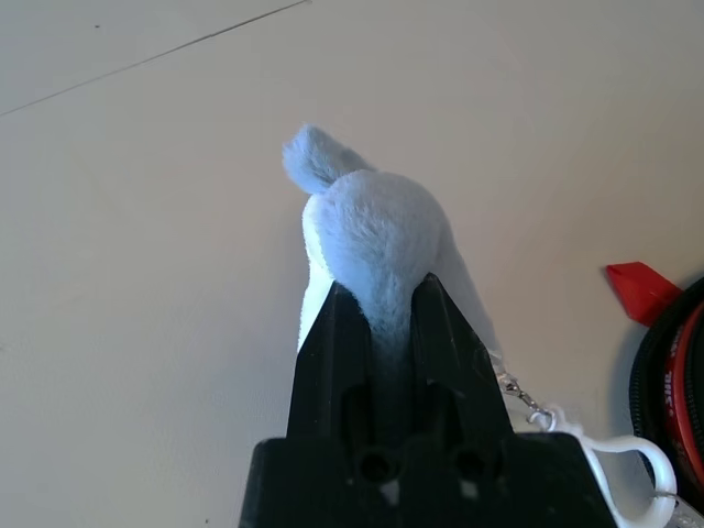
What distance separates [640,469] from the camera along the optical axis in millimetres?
165

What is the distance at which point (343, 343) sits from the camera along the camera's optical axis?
0.09 m

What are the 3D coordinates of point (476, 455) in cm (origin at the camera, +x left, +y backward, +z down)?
(-1.8, -6.2, 2.8)

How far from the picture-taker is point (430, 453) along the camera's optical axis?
0.06 metres

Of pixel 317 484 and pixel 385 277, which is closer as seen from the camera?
pixel 317 484

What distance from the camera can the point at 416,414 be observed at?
0.09 meters

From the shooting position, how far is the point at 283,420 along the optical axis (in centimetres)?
17.0

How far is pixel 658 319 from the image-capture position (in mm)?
189

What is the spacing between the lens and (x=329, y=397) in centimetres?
7.4

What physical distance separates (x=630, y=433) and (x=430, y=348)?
138 mm

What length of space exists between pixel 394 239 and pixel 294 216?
0.12 metres

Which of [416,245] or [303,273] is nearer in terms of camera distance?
[416,245]

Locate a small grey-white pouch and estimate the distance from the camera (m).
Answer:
(373,227), 0.104 m

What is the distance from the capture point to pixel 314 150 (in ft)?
0.42

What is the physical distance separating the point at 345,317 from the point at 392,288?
0.041 ft

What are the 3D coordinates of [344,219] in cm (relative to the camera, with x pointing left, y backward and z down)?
(0.2, -10.8, -1.1)

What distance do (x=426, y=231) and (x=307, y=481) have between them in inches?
2.70
